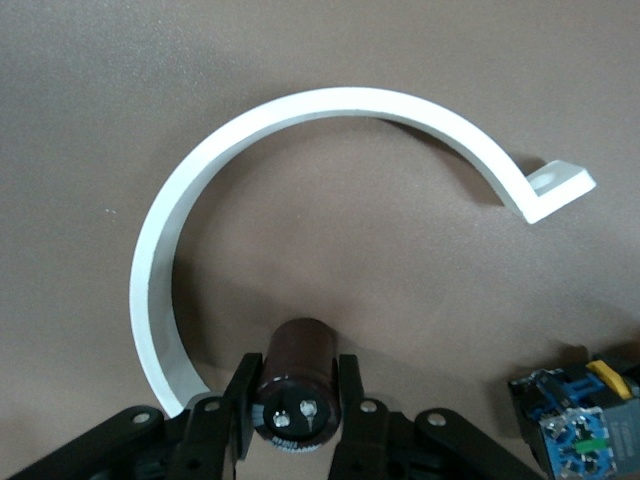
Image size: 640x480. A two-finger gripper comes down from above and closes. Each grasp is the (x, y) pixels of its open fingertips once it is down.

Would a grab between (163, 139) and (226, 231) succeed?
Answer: Yes

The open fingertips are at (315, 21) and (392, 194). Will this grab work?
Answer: Yes

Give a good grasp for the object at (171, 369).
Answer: [[238, 89], [287, 166]]

